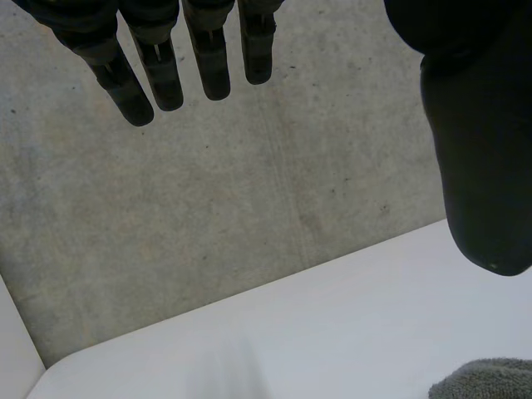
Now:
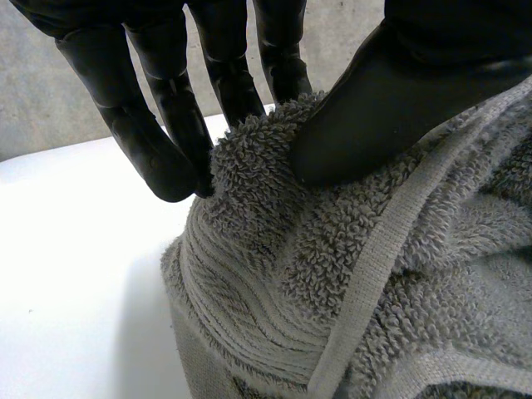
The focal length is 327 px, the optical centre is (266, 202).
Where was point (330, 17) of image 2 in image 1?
[325, 202]
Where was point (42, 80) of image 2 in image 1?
[94, 288]
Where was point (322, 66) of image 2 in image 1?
[325, 239]
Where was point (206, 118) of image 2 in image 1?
[230, 299]
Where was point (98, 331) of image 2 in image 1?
out of view
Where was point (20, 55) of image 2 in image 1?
[79, 273]
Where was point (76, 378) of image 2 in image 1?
out of view
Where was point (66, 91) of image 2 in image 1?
[112, 294]
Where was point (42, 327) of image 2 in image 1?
out of view
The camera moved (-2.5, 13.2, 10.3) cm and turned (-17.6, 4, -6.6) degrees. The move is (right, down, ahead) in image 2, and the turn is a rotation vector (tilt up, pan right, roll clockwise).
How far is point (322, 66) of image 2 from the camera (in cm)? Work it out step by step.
In image 1: (325, 239)
Lens distortion: small
Corrected for the turn = (325, 239) rotated by (17.6, -4, 6.6) degrees = (303, 143)
Parallax in y = 143 - 66 = 77 px
Pixels from centre = 143 - 202 = -59 px
Depth = (focal length * move down - pixels from centre * move ahead) / parallax = (327 * 13.2 - (-59) * 10.3) / 77 = (4316.4 - (-607.7)) / 77 = 4924.1 / 77 = 63.9 cm
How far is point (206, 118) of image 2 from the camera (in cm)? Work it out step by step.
In image 1: (230, 299)
Lens distortion: small
Corrected for the turn = (230, 299) rotated by (17.6, -4, 6.6) degrees = (204, 191)
Parallax in y = 191 - 118 = 73 px
Pixels from centre = 191 - 202 = -11 px
Depth = (focal length * move down - pixels from centre * move ahead) / parallax = (327 * 13.2 - (-11) * 10.3) / 73 = (4316.4 - (-113.3)) / 73 = 4429.7 / 73 = 60.7 cm
